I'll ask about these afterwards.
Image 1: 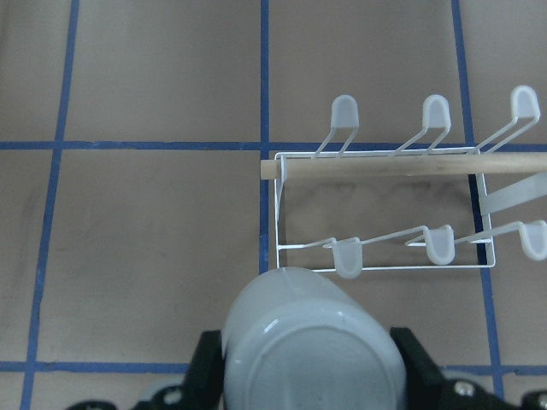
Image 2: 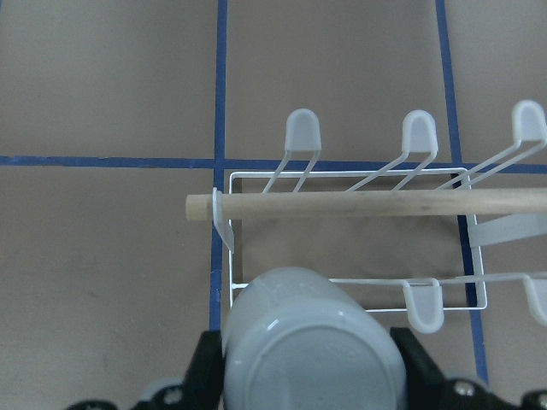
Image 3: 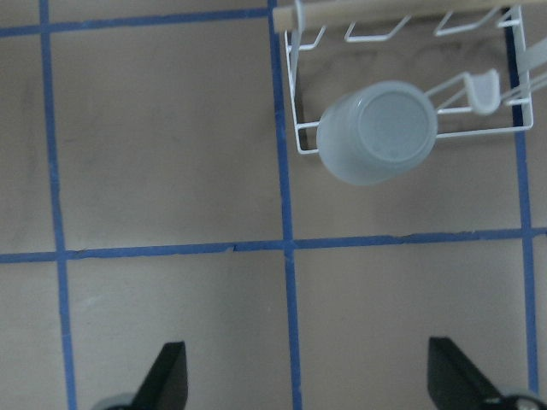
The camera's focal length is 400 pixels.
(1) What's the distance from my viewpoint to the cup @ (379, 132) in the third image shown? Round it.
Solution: 25 cm.
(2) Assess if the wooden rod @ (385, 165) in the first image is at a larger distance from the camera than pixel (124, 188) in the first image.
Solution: No.
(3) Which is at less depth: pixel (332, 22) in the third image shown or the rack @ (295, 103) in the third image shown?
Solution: Pixel (332, 22) in the third image shown.
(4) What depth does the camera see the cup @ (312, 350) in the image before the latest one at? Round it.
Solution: 13 cm.
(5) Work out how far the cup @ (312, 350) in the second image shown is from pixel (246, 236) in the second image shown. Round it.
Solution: 25 cm.
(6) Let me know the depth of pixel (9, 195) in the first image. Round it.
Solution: 44 cm.
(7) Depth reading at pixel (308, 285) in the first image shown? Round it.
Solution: 16 cm.
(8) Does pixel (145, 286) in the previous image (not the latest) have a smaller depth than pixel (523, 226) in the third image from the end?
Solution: No.
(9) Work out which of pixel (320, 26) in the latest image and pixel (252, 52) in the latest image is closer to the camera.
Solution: Pixel (320, 26) in the latest image.
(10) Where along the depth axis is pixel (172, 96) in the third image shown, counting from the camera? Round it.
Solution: 41 cm.
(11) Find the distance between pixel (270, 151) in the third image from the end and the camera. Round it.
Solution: 46 cm.
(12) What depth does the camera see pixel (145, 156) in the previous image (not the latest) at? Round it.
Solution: 38 cm.
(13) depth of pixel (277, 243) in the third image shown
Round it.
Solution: 41 cm.
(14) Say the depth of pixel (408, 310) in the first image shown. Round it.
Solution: 42 cm.
